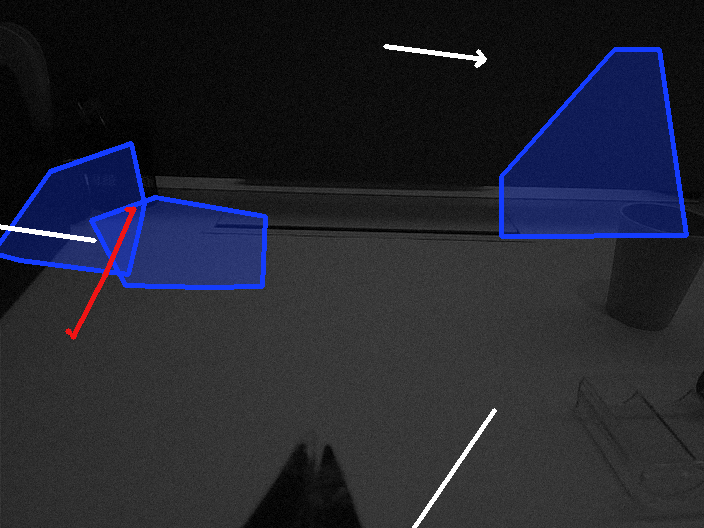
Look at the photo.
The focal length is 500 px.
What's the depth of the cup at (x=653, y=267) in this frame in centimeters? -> 39.4 cm
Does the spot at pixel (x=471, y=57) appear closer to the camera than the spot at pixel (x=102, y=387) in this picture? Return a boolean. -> false
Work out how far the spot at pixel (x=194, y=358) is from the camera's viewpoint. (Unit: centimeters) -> 37.1 cm
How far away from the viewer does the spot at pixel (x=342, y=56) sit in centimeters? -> 61.7 cm
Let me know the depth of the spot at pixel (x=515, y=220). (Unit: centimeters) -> 64.2 cm
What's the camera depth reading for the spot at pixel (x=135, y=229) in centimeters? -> 57.7 cm
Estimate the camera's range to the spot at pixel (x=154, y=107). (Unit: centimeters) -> 64.4 cm
